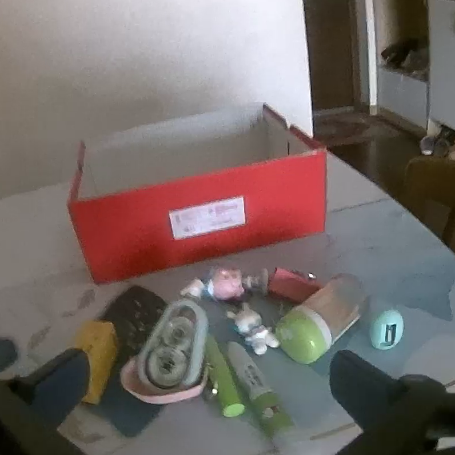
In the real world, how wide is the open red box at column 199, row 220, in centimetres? Roughly 27.9 centimetres
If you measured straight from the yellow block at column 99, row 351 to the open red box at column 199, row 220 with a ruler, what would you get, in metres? Roughly 0.179 metres
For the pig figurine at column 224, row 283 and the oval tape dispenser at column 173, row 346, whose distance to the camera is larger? The pig figurine
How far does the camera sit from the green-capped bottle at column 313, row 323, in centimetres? Roughly 32.9 centimetres
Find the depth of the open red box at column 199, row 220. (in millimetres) Roughly 458 millimetres
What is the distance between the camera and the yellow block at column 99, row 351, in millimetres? Roughly 358 millimetres
